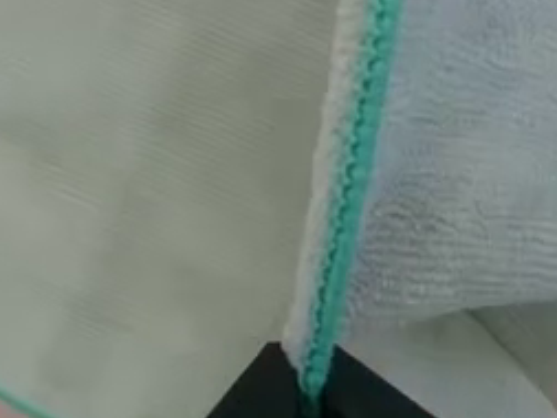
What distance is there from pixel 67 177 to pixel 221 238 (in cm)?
5.0

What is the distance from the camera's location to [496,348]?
0.626 feet

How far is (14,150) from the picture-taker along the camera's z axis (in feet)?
0.686

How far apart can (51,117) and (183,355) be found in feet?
0.262

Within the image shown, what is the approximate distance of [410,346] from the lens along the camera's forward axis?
0.188m

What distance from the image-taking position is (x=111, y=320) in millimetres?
210

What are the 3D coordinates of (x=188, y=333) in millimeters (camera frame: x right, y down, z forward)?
(-27, 36, 206)

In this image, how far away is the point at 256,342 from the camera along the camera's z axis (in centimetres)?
20.3

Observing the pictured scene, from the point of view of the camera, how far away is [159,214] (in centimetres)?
20.4

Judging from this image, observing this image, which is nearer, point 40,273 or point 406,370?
point 406,370

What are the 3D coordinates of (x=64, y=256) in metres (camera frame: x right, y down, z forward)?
(-0.064, 0.014, 0.210)

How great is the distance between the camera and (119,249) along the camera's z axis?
8.16 inches

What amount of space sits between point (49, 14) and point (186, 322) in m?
0.097

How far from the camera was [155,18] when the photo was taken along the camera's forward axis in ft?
0.648

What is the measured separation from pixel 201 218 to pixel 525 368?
0.096 metres

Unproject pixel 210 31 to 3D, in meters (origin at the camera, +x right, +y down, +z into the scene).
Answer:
(-0.019, -0.048, 0.196)

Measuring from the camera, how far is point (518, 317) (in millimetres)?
186

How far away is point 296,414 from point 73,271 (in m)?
0.145
